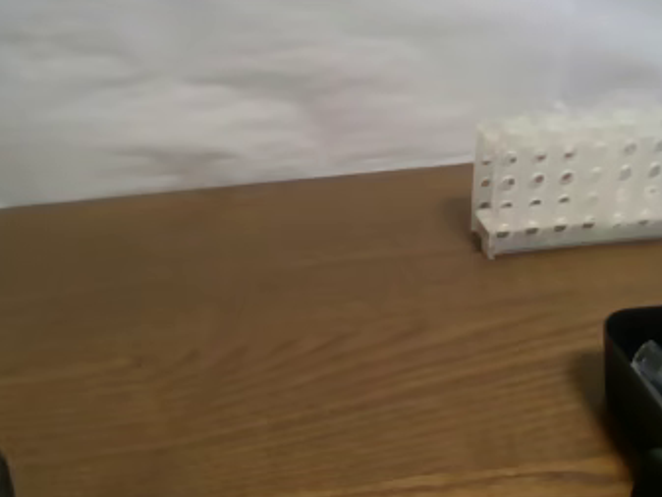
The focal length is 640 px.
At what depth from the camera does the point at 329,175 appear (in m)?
0.645

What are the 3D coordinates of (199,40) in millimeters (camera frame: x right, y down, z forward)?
(-117, -185, 564)

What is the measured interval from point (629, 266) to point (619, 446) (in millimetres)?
186

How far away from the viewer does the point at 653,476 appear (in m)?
0.090

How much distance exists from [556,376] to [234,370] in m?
0.192

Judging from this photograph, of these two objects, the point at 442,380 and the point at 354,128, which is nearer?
the point at 442,380

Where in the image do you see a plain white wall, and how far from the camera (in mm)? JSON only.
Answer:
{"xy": [193, 36], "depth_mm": 561}

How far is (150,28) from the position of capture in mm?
554

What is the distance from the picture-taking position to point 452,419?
1.133 feet

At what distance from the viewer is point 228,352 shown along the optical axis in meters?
0.405

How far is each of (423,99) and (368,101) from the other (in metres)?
0.053

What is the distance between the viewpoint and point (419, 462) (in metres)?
0.321

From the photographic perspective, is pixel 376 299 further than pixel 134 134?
No

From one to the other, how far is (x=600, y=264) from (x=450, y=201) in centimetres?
14.9

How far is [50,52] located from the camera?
55.4 centimetres

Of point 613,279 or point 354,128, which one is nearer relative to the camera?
point 613,279

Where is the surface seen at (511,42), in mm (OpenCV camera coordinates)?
(168, -192, 597)

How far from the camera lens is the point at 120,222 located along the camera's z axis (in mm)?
580
